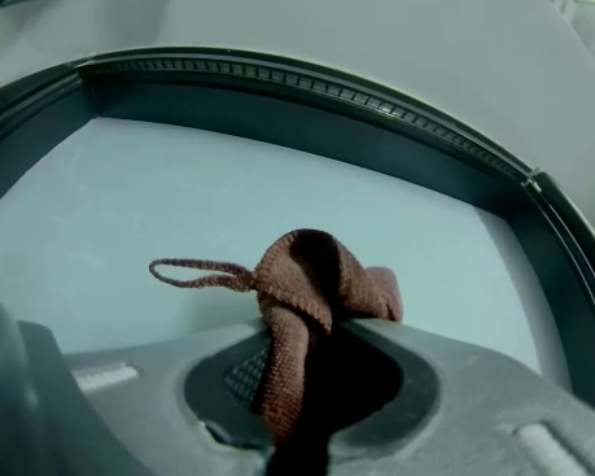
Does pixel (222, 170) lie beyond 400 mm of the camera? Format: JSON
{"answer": false}
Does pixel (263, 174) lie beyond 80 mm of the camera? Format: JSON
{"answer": true}
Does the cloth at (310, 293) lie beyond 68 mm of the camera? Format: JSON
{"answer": true}
